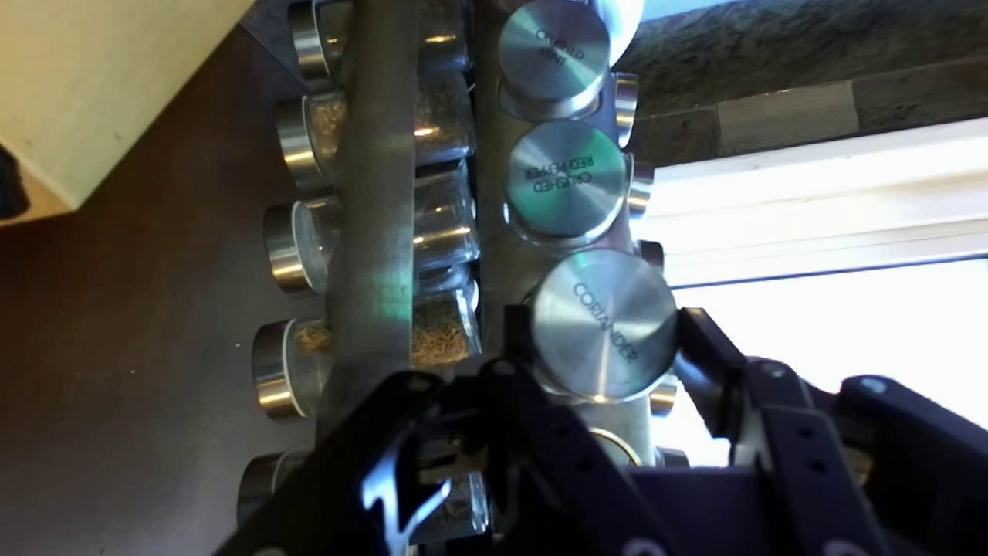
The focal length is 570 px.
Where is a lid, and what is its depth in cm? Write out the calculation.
Position in the image: (602, 300)
Edge pixels: (602, 249), (606, 401)
Apparent size = √((606 - 602)² + (401 - 249)²) = 152 px
Actual size ≈ 4.1 cm
Depth = focal length · actual size / apparent size = 570 · 4.1 / 152 = 15.4 cm
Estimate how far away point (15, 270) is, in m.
0.233
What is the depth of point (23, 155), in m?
0.127
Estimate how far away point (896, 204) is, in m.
0.430
